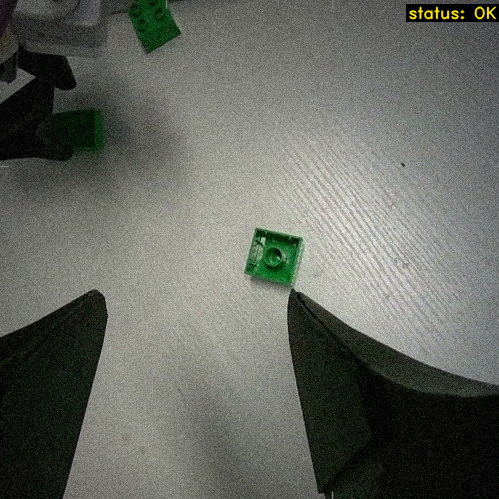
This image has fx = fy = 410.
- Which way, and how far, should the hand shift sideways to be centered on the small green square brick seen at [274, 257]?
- That's 4.7 centimeters to the right.
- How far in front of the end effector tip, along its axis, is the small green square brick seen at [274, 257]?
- The small green square brick seen at [274, 257] is 9.0 centimeters ahead.
